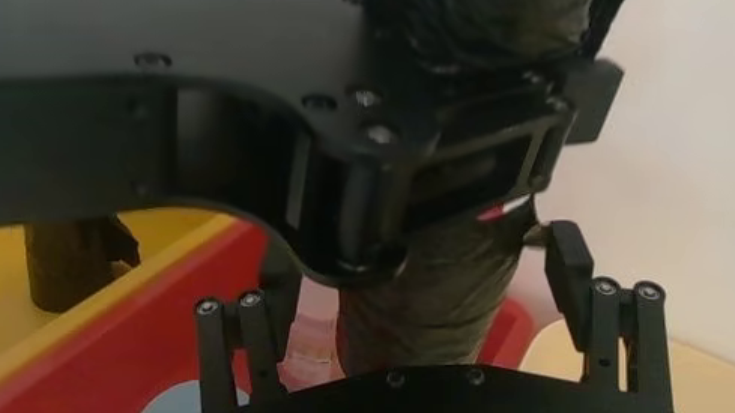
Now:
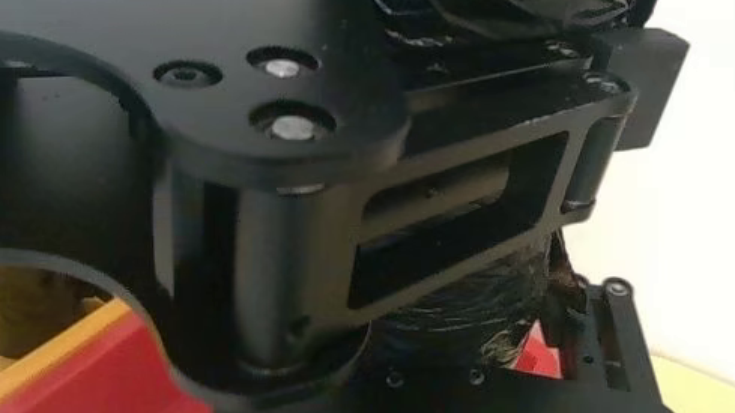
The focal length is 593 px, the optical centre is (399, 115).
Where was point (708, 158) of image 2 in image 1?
[667, 153]
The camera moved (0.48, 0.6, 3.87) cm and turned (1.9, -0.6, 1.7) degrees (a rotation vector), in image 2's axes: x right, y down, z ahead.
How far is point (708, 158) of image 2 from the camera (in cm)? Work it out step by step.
Same point in image 1: (667, 153)
Lens distortion: small
Without the rotation = (667, 153) rotated by (-1.9, 0.6, -1.7) degrees = (676, 165)
Shift in x = 676 - 708 = -32 px
Pixels from centre = 676 - 399 = 277 px
Depth = (focal length * move right - pixels from centre * move ahead) / shift = (593 * 0.48 - 277 * 3.87) / (-32) = (284.64 - 1071.99) / (-32) = -787.35 / (-32) = 24.6 cm
